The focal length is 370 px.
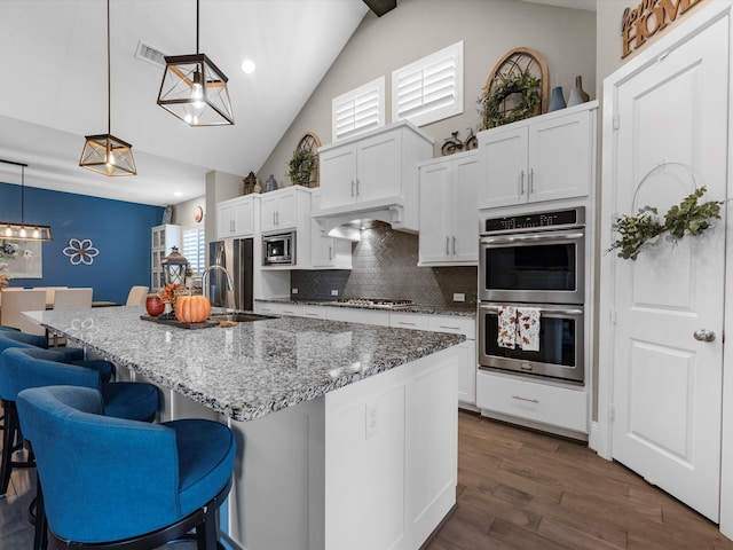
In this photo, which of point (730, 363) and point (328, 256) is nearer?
point (730, 363)

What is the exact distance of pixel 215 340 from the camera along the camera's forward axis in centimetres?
161

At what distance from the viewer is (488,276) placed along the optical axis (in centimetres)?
299

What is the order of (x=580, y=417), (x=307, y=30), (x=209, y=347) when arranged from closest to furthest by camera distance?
(x=209, y=347) < (x=580, y=417) < (x=307, y=30)

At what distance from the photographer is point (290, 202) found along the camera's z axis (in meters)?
4.80

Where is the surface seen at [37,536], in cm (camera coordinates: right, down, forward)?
(-113, 90, 126)

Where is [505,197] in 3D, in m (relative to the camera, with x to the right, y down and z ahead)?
(1.10, -0.61, 2.91)

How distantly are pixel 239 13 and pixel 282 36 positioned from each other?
0.55 metres

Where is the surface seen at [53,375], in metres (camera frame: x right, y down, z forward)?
(-1.17, 0.37, 1.37)

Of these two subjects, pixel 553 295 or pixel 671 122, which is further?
pixel 553 295

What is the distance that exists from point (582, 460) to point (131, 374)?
2874 millimetres

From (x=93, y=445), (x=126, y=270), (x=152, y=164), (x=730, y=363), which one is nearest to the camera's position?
(x=93, y=445)

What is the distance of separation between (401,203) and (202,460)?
2.91 meters

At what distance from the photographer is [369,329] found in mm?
1935

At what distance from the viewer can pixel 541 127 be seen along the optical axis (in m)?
2.75

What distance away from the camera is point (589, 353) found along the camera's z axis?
254cm

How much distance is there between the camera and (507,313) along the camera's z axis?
2.82 meters

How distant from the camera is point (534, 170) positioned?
9.12 feet

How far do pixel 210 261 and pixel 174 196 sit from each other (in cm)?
274

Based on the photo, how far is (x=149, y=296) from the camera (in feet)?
7.66

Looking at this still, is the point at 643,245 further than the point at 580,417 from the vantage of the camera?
No

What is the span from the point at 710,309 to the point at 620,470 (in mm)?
1127

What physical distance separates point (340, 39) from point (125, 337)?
4739mm
